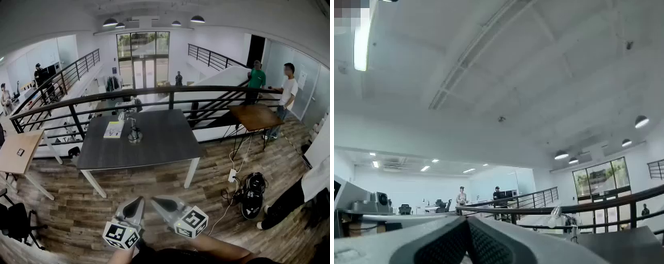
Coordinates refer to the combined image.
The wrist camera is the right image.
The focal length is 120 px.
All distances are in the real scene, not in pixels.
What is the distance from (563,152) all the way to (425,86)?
4.37m

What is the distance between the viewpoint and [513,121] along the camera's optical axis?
4227mm

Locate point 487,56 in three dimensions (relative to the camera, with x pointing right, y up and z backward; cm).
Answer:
(-15.5, 141.7, -219.1)

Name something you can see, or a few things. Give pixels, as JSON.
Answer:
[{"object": "lamp", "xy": [554, 216]}]

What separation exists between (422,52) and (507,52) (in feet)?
4.92

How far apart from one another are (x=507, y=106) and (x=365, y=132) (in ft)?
11.47

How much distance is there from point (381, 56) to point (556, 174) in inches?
307.52

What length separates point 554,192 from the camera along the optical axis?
5.77 meters

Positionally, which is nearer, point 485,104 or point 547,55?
point 547,55

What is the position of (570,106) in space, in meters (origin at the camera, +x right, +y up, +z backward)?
(2.379, 0.868, -3.985)

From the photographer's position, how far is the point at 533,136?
5271mm

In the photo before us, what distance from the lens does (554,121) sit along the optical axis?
4544 mm

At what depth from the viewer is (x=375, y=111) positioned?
171.8cm

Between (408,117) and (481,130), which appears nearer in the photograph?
(408,117)

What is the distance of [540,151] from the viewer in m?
5.74

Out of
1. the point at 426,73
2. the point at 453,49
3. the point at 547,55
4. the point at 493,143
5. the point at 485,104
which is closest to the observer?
the point at 453,49

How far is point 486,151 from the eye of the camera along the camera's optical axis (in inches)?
136.70

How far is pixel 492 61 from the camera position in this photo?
231.2 cm
